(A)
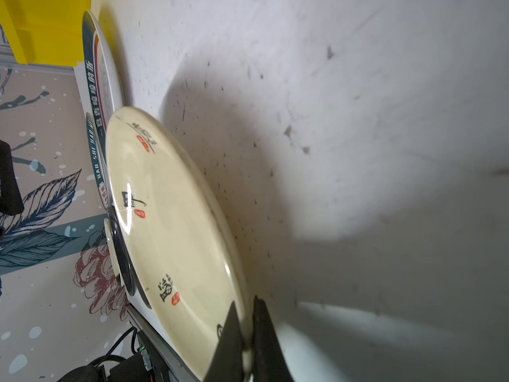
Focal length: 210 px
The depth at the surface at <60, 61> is 0.386 m.
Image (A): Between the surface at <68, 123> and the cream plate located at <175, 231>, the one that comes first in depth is the cream plate located at <175, 231>.
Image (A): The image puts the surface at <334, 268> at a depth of 0.073 m.
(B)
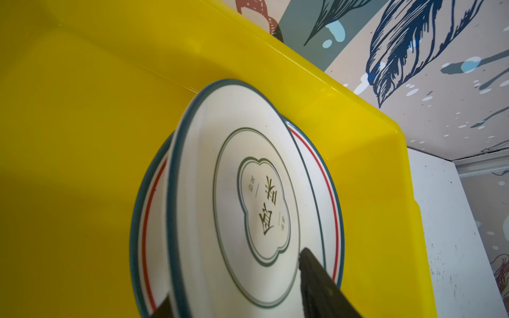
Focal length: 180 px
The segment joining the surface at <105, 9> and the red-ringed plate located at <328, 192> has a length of 0.249 m.
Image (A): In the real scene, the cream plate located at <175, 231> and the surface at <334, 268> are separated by 0.106 m, point to point.
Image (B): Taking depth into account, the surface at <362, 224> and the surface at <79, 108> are 0.285 m apart.
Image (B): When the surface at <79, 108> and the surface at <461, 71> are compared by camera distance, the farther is the surface at <461, 71>.
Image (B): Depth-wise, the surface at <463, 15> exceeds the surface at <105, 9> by 0.040 m.
